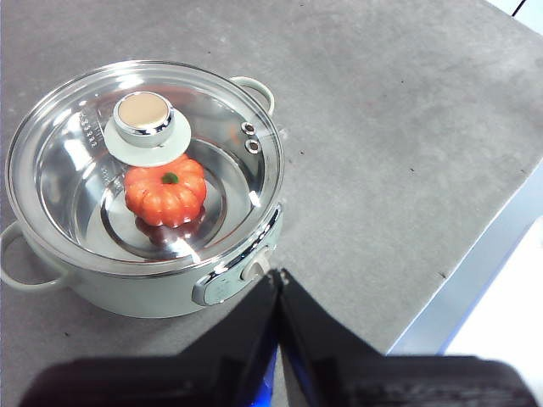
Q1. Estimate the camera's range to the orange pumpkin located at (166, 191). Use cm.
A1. 37.1 centimetres

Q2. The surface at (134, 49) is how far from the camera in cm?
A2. 61.4 centimetres

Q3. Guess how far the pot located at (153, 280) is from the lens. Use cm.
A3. 30.9 centimetres

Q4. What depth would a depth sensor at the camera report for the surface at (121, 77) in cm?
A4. 40.1 centimetres

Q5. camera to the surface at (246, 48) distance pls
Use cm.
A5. 65.0 centimetres

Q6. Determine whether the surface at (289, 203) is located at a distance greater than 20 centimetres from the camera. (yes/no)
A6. yes

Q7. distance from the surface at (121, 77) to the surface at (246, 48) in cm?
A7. 30.2 centimetres

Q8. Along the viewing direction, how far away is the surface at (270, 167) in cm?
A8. 38.1 centimetres

